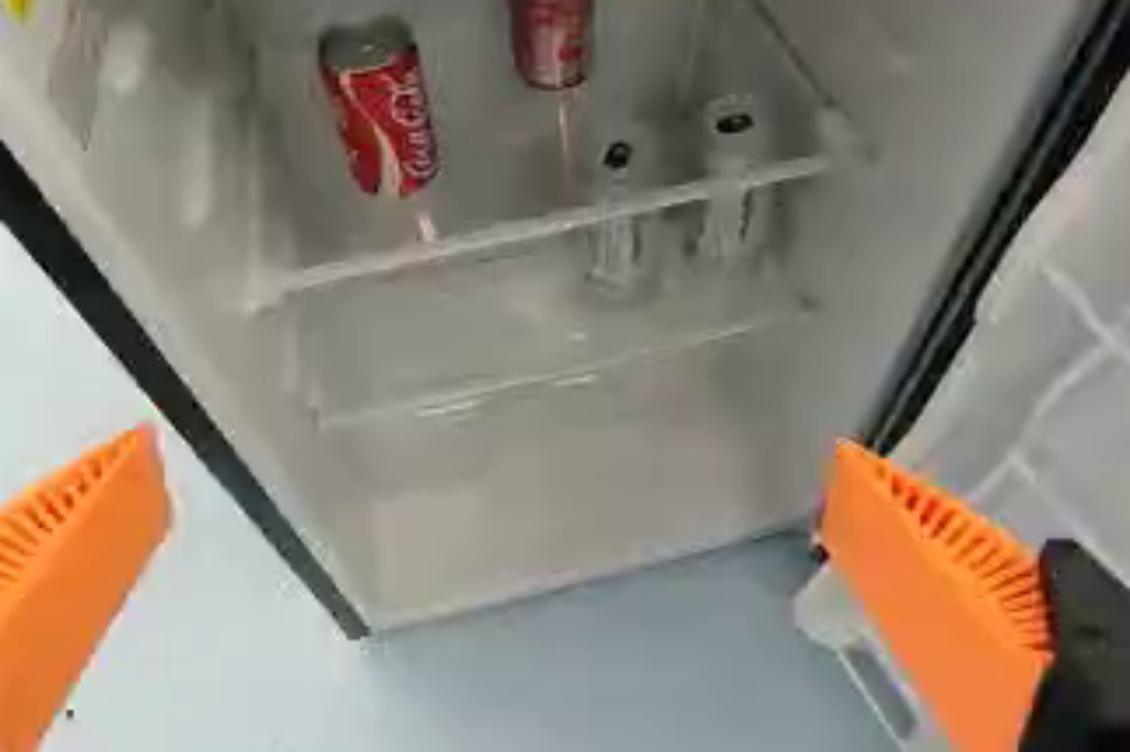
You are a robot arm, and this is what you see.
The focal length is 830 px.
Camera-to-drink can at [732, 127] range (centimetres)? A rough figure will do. 59
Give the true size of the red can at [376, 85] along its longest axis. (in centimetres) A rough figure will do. 11
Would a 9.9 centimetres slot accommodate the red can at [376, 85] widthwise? Yes.
